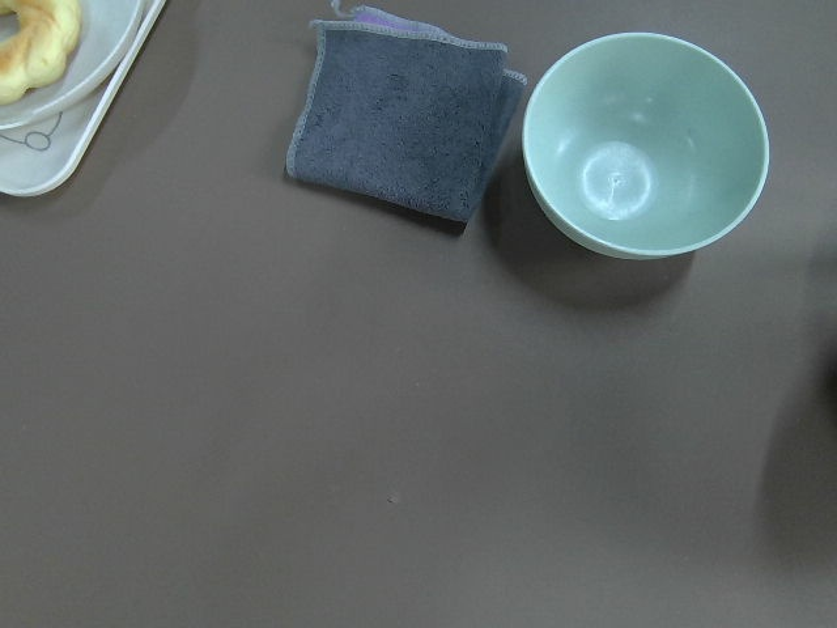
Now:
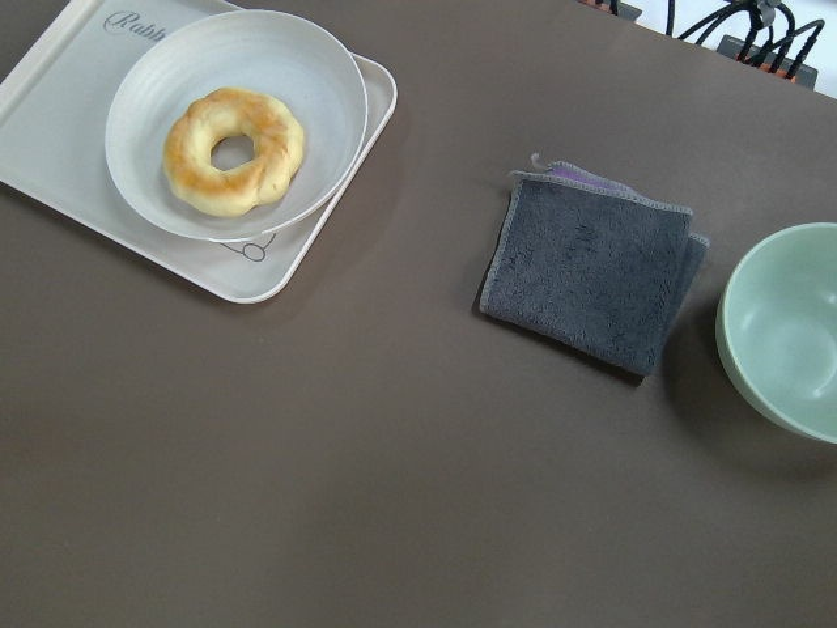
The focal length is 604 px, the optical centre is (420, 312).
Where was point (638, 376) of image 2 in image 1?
[457, 223]
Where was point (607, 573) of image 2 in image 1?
[436, 423]
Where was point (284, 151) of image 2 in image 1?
[51, 19]
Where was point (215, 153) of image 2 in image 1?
out of view
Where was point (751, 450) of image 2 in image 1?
[575, 284]
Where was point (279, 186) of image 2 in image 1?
[50, 61]
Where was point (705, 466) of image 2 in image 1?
[530, 306]
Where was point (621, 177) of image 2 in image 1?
[434, 20]
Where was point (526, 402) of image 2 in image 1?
[345, 264]
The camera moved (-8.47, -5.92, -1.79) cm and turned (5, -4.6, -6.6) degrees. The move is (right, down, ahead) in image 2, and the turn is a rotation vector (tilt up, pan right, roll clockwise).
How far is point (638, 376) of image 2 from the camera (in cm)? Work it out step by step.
In image 1: (457, 223)
Lens distortion: small
With the camera's turn undone = (457, 223) rotated by (-5, 4.6, 6.6) degrees = (512, 283)
Parallax in x = 512 - 638 = -126 px
Pixels from centre = 512 - 420 = 92 px
Depth = (focal length * move right - pixels from centre * move ahead) / parallax = (604 * (-8.47) - 92 * (-1.79)) / (-126) = (-5115.88 - (-164.68)) / (-126) = -4951.2 / (-126) = 39.3 cm
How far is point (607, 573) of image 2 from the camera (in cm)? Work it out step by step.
In image 1: (436, 423)
Lens distortion: small
With the camera's turn undone = (436, 423) rotated by (-5, 4.6, 6.6) degrees = (469, 483)
Parallax in x = 469 - 607 = -138 px
Pixels from centre = 469 - 420 = 49 px
Depth = (focal length * move right - pixels from centre * move ahead) / parallax = (604 * (-8.47) - 49 * (-1.79)) / (-138) = (-5115.88 - (-87.71)) / (-138) = -5028.17 / (-138) = 36.4 cm
